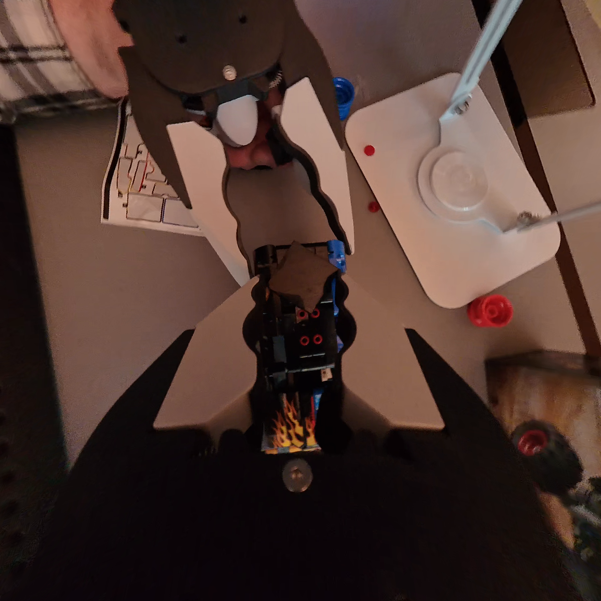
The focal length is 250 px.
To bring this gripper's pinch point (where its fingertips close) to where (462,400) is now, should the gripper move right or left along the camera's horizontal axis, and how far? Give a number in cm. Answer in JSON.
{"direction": "right", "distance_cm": 4.3}

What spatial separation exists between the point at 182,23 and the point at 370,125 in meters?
0.203

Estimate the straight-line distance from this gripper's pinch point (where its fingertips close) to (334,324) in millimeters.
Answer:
36

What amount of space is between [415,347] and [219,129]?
0.167 m

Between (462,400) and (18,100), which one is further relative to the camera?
(18,100)

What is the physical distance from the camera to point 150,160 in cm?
24.2

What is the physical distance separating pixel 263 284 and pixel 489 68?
1.241 ft

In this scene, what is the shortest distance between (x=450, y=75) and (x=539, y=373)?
314mm

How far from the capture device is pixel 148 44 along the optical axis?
114mm

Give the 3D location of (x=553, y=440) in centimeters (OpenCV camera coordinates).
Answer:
(19.0, 10.5, 19.0)

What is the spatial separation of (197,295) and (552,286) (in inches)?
14.34

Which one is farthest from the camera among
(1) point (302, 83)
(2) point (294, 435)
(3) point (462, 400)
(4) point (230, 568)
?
(2) point (294, 435)

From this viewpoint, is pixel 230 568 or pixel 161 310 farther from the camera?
pixel 161 310

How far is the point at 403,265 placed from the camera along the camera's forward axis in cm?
25.5

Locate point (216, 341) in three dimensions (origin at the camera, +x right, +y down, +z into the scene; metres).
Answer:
(-0.029, 0.014, 0.086)

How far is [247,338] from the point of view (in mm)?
91

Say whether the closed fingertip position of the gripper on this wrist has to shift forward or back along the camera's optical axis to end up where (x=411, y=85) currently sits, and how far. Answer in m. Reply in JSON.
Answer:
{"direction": "forward", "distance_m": 0.123}

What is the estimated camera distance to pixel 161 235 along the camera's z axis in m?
0.236

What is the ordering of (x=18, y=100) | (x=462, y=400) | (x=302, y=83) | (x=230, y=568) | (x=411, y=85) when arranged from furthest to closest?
(x=411, y=85), (x=18, y=100), (x=302, y=83), (x=462, y=400), (x=230, y=568)

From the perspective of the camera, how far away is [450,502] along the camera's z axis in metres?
0.046

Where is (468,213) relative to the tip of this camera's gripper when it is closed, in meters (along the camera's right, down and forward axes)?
(0.171, -0.074, 0.105)

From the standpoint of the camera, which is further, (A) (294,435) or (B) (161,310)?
(B) (161,310)

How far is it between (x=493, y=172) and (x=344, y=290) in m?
0.271

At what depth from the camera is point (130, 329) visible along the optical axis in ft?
0.738

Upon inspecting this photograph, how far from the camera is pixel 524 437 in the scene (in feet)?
0.695

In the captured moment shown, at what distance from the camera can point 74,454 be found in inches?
8.28

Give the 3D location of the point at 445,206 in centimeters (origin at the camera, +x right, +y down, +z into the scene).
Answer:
(14.7, -9.5, 25.6)
